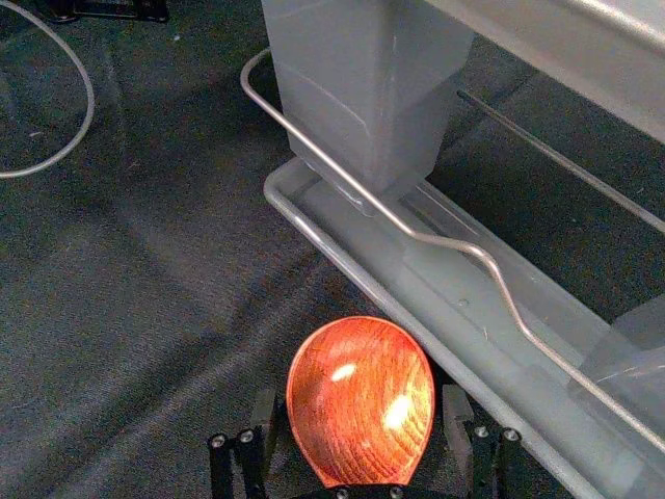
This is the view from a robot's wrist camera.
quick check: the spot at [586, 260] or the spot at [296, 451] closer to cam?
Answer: spot at [296, 451]
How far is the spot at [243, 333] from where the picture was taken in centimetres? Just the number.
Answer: 20.2
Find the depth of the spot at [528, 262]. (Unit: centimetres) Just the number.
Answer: 20.0
